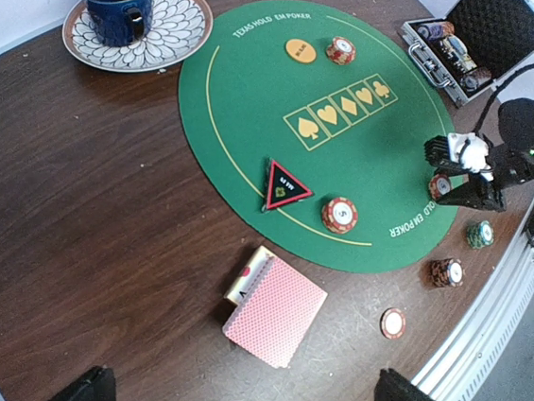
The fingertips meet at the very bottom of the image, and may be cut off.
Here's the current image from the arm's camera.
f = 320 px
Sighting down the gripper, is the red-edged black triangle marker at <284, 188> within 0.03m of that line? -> no
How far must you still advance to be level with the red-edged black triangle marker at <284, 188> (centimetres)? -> 28.2cm
